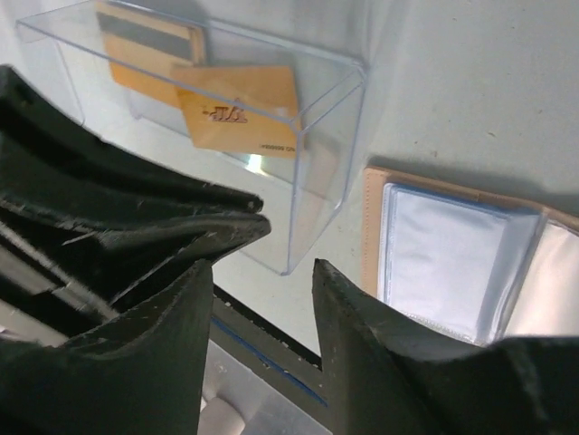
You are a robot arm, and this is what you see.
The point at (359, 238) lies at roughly 25.3 cm from the camera.
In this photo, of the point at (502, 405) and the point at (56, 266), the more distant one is the point at (56, 266).
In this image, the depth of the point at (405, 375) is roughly 5.5 cm.
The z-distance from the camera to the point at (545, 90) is 15.1 cm.
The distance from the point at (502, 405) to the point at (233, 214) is 13.9 cm.
